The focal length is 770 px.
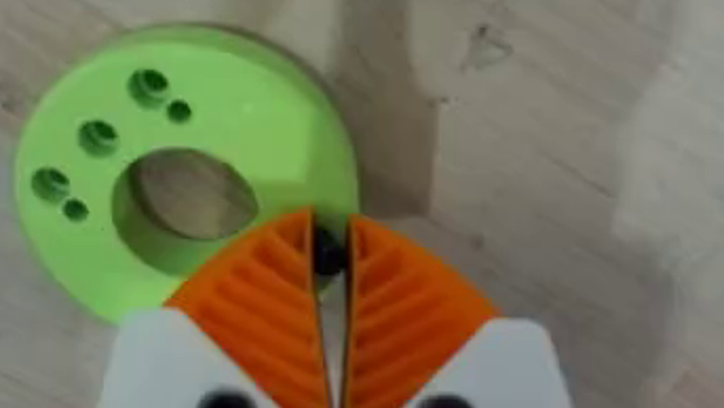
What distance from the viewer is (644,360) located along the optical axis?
0.242 metres

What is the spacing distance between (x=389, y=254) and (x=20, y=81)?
0.107m

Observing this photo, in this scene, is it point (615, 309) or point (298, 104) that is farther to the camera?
point (615, 309)

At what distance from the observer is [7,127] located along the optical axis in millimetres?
204

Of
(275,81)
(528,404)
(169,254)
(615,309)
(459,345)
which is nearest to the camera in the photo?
(528,404)

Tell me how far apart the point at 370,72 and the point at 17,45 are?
0.091 metres

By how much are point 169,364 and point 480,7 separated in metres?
0.111

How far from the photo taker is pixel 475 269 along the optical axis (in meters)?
0.226

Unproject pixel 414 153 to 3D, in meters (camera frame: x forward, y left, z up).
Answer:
(0.208, -0.014, 0.014)

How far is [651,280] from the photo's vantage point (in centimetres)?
22.7

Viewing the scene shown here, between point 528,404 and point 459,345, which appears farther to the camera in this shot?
point 459,345

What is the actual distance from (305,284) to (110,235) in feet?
0.196

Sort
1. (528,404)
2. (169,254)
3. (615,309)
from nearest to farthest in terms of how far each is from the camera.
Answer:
(528,404), (169,254), (615,309)

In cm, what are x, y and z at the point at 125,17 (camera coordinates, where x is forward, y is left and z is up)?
(19.0, 5.9, 4.7)

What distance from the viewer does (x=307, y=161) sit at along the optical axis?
0.628 feet

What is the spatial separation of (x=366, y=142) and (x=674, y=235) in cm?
9.0

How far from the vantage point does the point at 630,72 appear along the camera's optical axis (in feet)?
0.648

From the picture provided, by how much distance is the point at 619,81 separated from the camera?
199 mm

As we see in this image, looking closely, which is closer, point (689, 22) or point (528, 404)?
point (528, 404)

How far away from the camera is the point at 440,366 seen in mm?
151

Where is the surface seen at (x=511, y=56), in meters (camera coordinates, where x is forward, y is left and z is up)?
(0.195, -0.037, 0.037)

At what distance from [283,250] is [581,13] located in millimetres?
92

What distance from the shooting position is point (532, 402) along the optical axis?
134 mm
